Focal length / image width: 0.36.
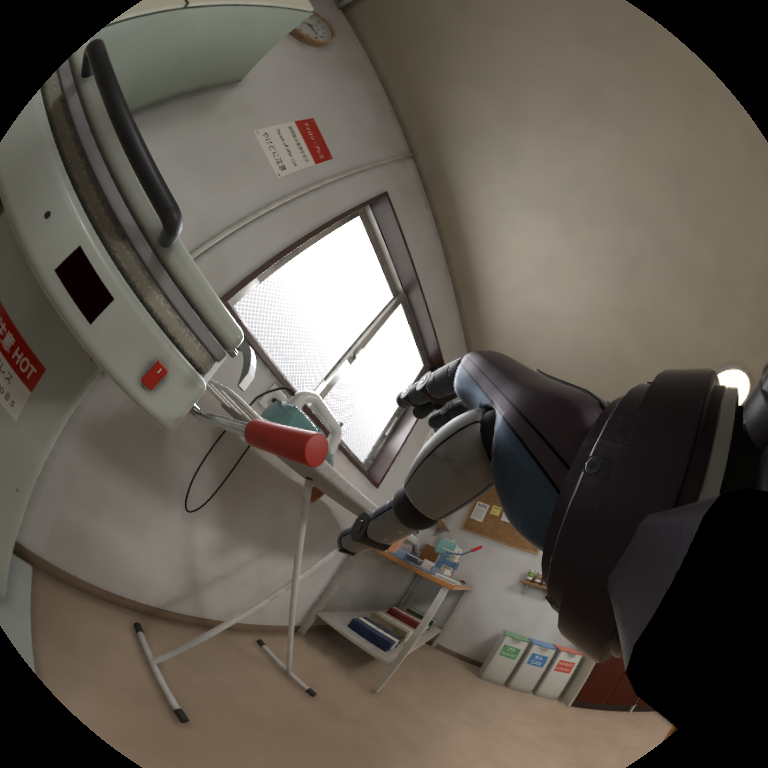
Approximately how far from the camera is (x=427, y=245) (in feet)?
4.843

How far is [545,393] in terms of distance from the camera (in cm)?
6.1

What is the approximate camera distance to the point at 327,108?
2.319 ft

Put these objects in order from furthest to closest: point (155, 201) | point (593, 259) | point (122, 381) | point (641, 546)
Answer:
point (593, 259)
point (122, 381)
point (155, 201)
point (641, 546)

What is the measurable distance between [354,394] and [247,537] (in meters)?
0.844

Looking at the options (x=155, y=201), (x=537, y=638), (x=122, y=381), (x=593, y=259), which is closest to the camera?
(x=155, y=201)

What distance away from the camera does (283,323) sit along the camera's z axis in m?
1.017

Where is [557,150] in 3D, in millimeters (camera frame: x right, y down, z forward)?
(841, -1131, 783)

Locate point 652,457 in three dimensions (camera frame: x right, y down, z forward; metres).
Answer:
(0.037, 0.010, 0.024)

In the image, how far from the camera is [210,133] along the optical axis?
0.444 metres

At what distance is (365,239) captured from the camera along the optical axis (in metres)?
1.284

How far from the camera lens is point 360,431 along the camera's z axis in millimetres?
1469

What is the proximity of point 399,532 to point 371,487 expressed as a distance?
1437mm

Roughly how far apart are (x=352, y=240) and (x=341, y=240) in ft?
0.251

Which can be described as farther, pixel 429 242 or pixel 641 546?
pixel 429 242

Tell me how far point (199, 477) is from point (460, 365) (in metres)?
0.869

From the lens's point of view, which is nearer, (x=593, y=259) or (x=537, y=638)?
(x=593, y=259)

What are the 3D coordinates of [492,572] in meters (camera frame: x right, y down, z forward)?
(1.089, 1.891, 2.140)

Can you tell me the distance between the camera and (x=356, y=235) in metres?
1.228

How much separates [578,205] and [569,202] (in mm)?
51

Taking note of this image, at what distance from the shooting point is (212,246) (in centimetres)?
59.3

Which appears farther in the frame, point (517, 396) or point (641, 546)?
point (517, 396)

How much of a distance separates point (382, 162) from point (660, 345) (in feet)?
6.533
